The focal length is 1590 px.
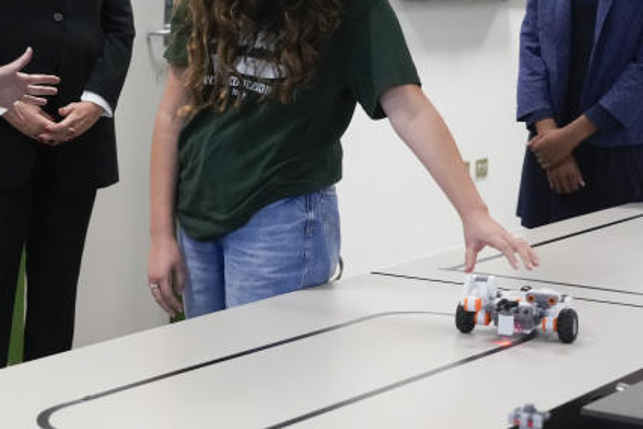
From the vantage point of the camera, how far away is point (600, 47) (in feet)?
12.6

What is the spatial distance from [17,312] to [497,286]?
2.38m

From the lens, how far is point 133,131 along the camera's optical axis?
201 inches

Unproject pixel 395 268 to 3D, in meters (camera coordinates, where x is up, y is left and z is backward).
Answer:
(-0.10, -0.14, -2.96)

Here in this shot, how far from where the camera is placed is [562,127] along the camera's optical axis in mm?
3953

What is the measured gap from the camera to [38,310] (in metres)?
3.80

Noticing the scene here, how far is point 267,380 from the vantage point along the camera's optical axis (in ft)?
7.04

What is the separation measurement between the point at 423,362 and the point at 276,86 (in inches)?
26.7

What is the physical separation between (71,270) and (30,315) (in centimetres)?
15

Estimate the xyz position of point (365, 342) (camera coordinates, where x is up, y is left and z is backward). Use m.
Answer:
(-0.19, -0.06, -2.38)

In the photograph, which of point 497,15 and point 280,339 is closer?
point 280,339

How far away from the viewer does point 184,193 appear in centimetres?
287

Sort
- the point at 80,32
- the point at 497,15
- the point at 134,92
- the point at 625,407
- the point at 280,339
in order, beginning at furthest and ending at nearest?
1. the point at 497,15
2. the point at 134,92
3. the point at 80,32
4. the point at 280,339
5. the point at 625,407

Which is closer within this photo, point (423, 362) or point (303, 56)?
point (423, 362)

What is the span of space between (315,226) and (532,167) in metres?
1.32

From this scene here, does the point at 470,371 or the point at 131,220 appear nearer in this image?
the point at 470,371

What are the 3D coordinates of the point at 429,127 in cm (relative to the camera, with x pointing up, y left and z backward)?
(15, -19, -275)

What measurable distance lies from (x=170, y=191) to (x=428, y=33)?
3520 millimetres

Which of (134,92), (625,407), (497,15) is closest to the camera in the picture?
(625,407)

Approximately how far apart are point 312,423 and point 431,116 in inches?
36.9

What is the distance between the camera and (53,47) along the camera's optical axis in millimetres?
3710

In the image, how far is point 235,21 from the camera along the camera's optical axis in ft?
9.07

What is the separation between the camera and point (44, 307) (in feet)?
12.5
